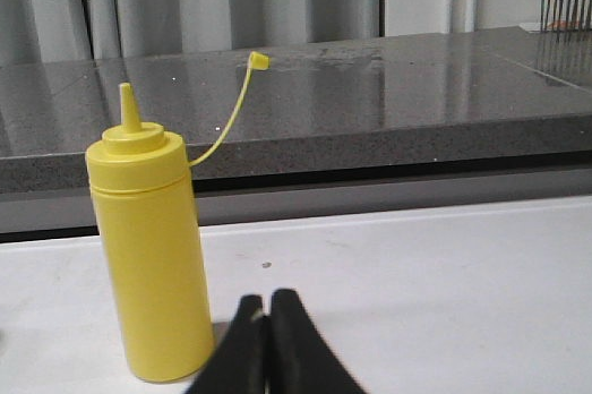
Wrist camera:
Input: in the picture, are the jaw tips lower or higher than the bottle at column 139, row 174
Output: In the picture, the jaw tips appear lower than the bottle at column 139, row 174.
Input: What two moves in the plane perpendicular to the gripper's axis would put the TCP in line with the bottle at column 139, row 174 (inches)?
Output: Aligning the claw with the bottle at column 139, row 174 in gripper coordinates takes 3.1 in to the left and 1.6 in down.
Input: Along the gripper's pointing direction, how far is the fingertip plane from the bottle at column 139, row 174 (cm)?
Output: The along-axis distance from the fingertips to the bottle at column 139, row 174 works out to 20.7 cm.
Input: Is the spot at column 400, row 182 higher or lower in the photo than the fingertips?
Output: In the photo, the spot at column 400, row 182 appears higher than the fingertips.
